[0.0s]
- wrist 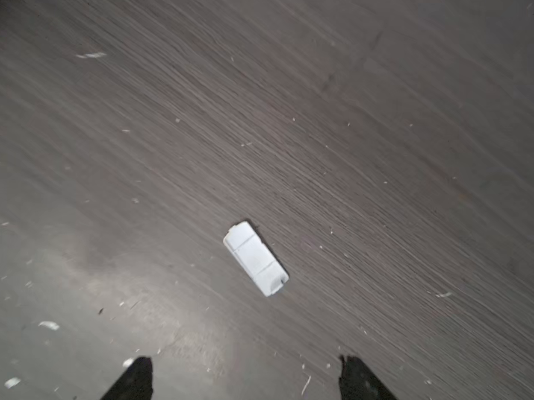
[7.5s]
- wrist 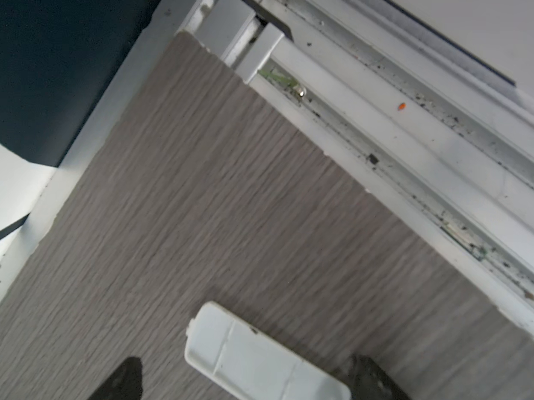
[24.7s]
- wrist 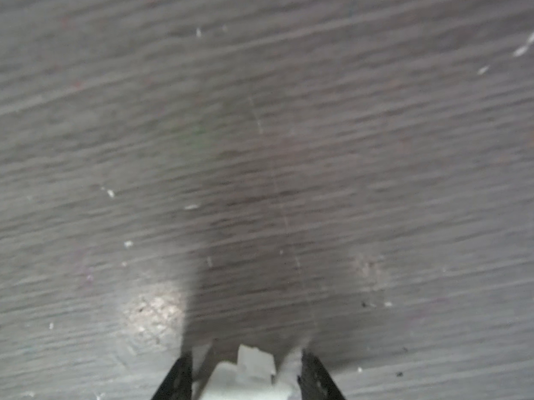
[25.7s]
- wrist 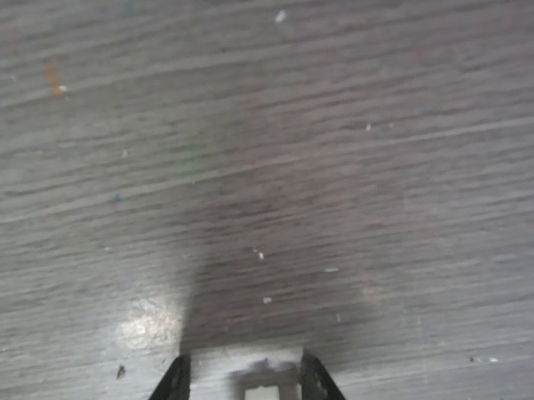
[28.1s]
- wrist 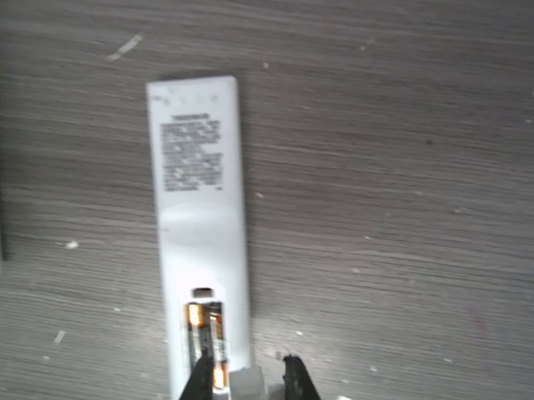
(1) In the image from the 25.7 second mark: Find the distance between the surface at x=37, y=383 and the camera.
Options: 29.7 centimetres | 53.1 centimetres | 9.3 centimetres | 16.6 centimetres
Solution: 9.3 centimetres
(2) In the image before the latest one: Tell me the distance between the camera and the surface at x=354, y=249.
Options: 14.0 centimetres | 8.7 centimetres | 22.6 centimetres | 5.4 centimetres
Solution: 8.7 centimetres
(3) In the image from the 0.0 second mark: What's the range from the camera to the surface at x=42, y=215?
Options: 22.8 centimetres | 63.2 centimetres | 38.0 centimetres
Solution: 22.8 centimetres
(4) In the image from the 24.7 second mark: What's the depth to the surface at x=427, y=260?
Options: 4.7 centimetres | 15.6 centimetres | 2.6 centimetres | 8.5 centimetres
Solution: 8.5 centimetres
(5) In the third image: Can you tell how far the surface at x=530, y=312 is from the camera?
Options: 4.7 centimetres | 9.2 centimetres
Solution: 9.2 centimetres
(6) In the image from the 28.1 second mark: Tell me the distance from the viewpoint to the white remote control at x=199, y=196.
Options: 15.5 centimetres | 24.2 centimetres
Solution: 15.5 centimetres
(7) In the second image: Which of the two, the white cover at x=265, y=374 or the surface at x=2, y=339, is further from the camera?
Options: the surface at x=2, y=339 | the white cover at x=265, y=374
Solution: the surface at x=2, y=339
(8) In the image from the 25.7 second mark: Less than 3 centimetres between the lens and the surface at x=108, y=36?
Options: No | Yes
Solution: No
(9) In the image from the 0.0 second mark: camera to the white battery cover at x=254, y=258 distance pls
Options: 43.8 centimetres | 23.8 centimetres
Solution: 23.8 centimetres
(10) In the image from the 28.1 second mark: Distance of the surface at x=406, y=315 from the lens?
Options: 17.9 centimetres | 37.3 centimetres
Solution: 17.9 centimetres
